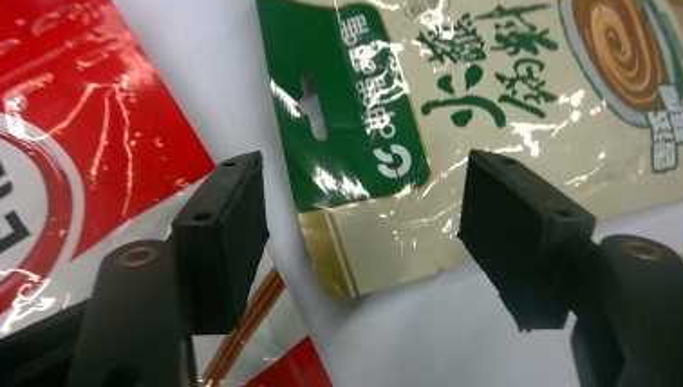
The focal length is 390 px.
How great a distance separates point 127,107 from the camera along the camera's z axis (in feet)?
0.390

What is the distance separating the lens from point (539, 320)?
78 millimetres

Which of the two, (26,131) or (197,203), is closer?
(197,203)

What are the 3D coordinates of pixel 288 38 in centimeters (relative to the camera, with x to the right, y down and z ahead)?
(-1.8, -5.3, 13.4)

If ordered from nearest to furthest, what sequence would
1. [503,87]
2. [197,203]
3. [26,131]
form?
[197,203]
[26,131]
[503,87]

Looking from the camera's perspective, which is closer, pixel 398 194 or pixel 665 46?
pixel 398 194

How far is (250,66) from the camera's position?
0.462 feet

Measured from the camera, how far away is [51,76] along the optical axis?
0.380ft

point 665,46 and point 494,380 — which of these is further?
point 665,46

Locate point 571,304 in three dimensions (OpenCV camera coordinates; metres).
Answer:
(0.043, 0.021, 0.072)

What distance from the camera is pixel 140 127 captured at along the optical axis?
119 millimetres

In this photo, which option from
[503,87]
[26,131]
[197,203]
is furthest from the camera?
[503,87]

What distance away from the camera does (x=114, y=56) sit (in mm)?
119

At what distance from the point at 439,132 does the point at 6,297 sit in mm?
141

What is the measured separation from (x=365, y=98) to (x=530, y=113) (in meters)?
0.059

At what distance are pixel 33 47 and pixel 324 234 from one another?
0.104 meters

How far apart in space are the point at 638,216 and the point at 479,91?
7.8cm

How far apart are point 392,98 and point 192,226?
89mm

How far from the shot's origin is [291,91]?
13.1 cm

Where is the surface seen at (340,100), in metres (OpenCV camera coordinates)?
(0.000, -0.032, 0.134)

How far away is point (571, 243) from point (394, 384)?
0.249 ft

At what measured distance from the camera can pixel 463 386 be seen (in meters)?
0.125

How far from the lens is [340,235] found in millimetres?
126
